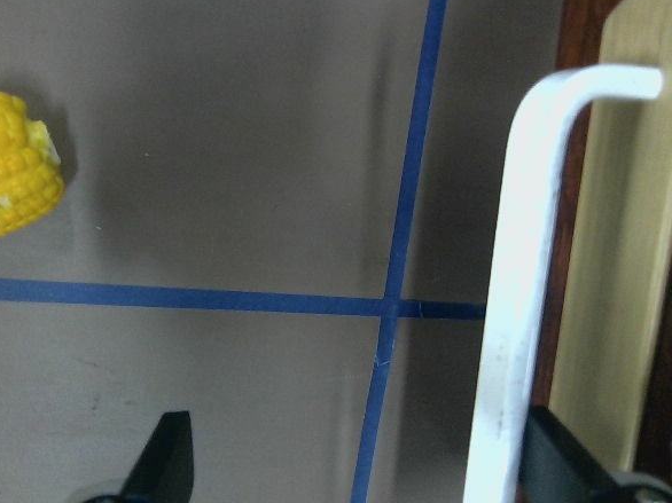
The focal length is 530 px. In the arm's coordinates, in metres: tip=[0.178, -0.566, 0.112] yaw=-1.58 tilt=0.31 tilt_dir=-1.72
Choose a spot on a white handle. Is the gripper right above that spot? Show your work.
White handle: pixel (548, 110)
Where the gripper would land: (264, 310)
Offset right in the picture ≈ 0.046 m
Offset up in the picture ≈ 0.090 m
Picture right, in the arm's axes = (cos(yaw), sin(yaw)) = (cos(-1.58), sin(-1.58)) = (-0.009, -1.000)
Picture up, in the arm's axes = (-sin(yaw), cos(yaw)) = (1.000, -0.009)
Move = offset right × picture right + offset up × picture up = 0.046 × (-0.009, -1.000) + 0.090 × (1.000, -0.009) = (0.090, -0.047) m
Goal = tip + move = (0.178, -0.566) + (0.090, -0.047) = (0.268, -0.613) m
Distance to move = √(0.090² + (-0.047)²) = 0.102 m
Lined up (within 0.02 m)? 0.102 ≥ 0.02, so no
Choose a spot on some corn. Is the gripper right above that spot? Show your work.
Corn: pixel (0, 181)
Where the gripper would land: (264, 310)
Offset right in the picture ≈ -0.102 m
Offset up in the picture ≈ 0.072 m
Picture right, in the arm's axes = (cos(yaw), sin(yaw)) = (cos(-1.58), sin(-1.58)) = (-0.009, -1.000)
Picture up, in the arm's axes = (-sin(yaw), cos(yaw)) = (1.000, -0.009)
Move = offset right × picture right + offset up × picture up = -0.102 × (-0.009, -1.000) + 0.072 × (1.000, -0.009) = (0.073, 0.101) m
Goal = tip + move = (0.178, -0.566) + (0.073, 0.101) = (0.251, -0.465) m
Distance to move = √(0.073² + 0.101²) = 0.125 m
Lined up (within 0.02 m)? 0.125 ≥ 0.02, so no
